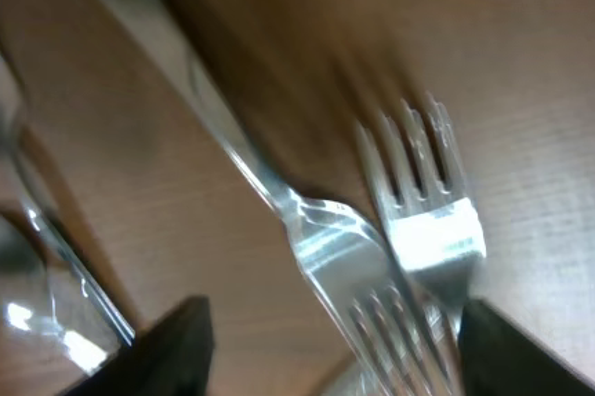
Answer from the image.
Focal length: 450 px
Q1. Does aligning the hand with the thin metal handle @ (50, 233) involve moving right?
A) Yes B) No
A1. B) No

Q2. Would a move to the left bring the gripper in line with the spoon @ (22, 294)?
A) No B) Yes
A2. B) Yes

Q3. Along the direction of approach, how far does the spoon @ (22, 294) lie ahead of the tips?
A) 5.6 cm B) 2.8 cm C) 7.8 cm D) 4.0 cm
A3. D) 4.0 cm

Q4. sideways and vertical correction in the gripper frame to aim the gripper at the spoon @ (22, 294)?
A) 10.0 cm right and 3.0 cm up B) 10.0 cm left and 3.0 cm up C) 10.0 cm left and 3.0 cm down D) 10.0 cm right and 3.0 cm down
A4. C) 10.0 cm left and 3.0 cm down

